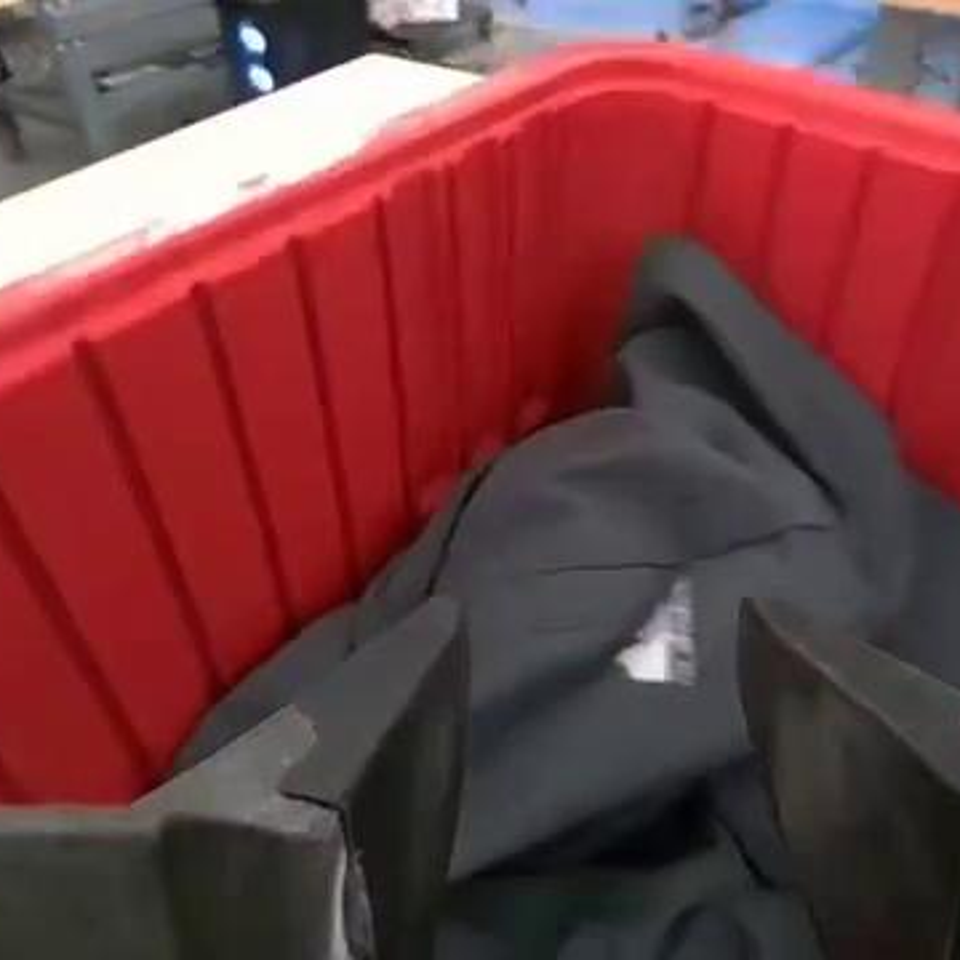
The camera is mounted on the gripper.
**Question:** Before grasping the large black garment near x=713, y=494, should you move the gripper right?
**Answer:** yes

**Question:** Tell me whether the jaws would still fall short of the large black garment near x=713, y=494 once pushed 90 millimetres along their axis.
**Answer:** yes

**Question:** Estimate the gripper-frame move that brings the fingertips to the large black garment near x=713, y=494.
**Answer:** 50 millimetres to the right, 40 millimetres down, 163 millimetres forward

